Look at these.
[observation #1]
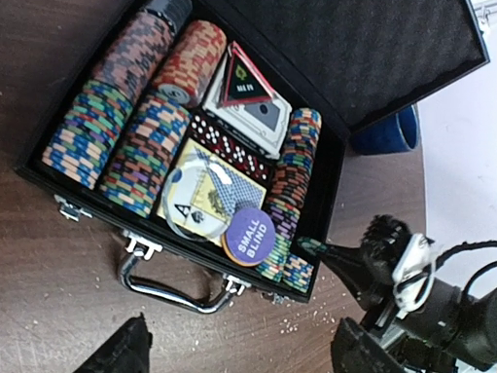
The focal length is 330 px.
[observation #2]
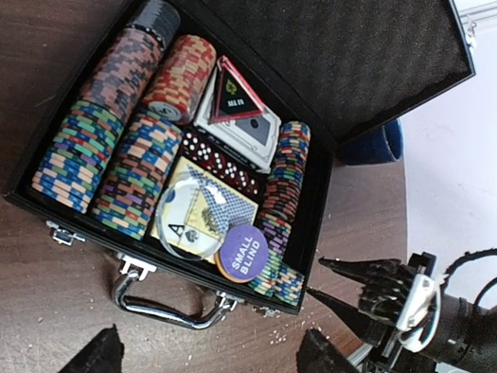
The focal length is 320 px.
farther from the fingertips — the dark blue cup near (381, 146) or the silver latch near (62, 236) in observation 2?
The dark blue cup

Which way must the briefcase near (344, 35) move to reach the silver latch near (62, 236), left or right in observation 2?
Left

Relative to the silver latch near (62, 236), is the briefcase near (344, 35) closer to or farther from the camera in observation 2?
Farther

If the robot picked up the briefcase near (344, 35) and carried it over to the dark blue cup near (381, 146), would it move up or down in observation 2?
Down

